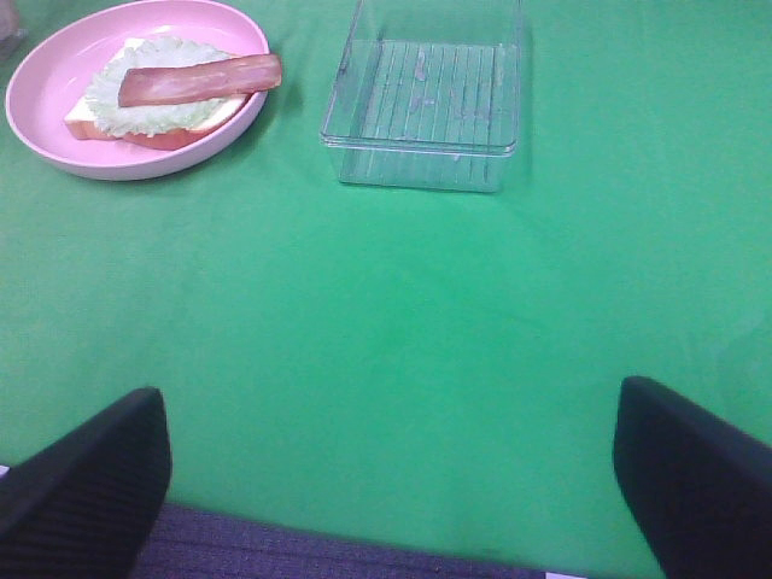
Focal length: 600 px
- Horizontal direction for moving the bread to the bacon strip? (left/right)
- Right
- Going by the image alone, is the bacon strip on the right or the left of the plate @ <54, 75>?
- Right
